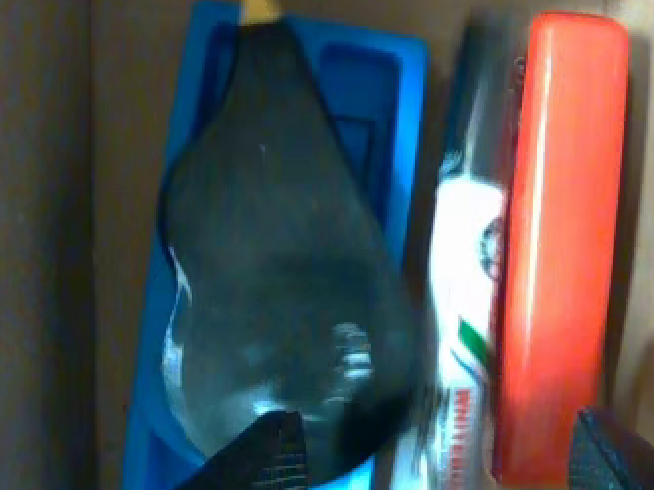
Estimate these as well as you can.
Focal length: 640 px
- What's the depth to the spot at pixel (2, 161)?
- 12.5 centimeters.
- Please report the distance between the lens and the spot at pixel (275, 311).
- 11.8 centimeters.
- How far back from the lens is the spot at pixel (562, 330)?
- 13.2 centimeters.
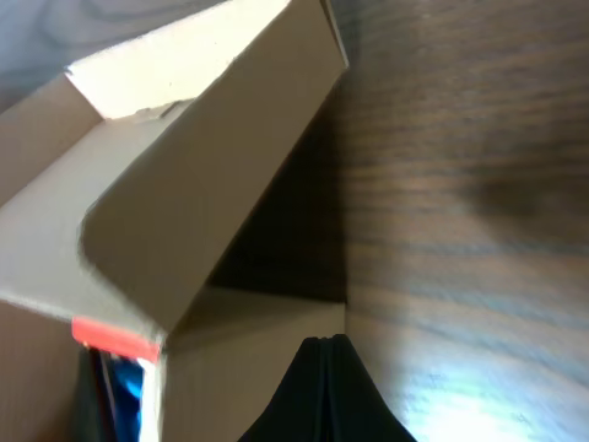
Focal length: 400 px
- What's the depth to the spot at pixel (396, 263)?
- 16.9 centimeters.
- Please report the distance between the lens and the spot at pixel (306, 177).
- 20.0 centimeters.
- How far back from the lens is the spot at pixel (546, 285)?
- 13.5 centimeters.
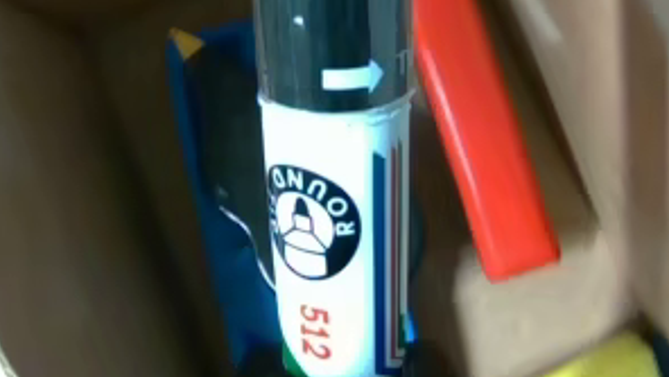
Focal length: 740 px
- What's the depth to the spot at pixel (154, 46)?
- 24.6 centimeters.
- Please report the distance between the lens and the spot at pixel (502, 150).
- 20.1 centimeters.
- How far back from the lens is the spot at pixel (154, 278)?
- 22.9 centimeters.
